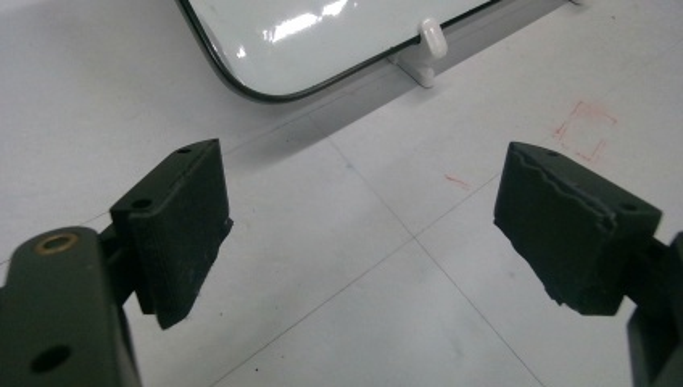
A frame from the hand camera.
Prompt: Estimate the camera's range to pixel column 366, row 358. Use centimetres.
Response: 14.0 centimetres, roughly.

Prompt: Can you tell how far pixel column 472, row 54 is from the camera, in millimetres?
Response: Maybe 239 millimetres.

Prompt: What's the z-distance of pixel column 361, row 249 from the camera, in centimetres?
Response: Roughly 16.4 centimetres.

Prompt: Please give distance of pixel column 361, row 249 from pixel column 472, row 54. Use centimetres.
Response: It comes to 16.5 centimetres.

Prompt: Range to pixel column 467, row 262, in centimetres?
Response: Around 16.5 centimetres.

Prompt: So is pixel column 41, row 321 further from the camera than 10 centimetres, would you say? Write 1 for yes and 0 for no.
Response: 0

